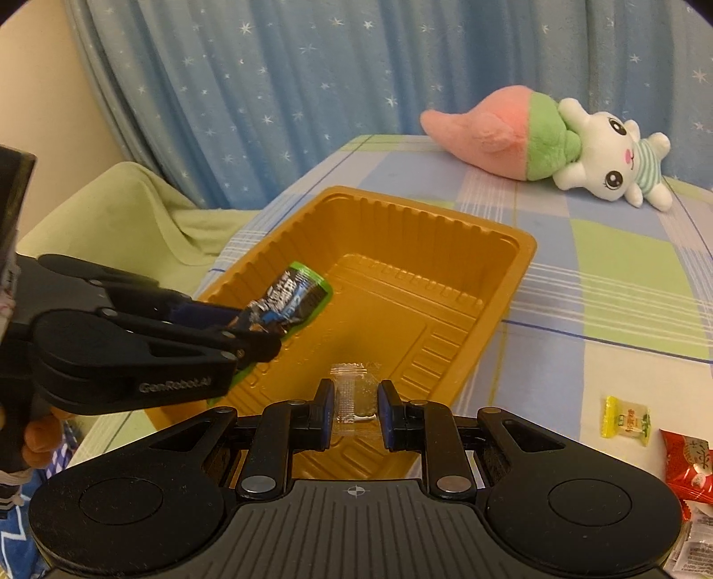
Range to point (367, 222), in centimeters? 31.8 centimeters
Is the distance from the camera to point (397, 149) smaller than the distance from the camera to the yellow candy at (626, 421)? no
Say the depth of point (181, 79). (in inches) 28.7 inches
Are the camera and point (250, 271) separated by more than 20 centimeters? yes
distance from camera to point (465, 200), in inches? 15.3 inches
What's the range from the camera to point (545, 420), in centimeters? 19.5 centimeters
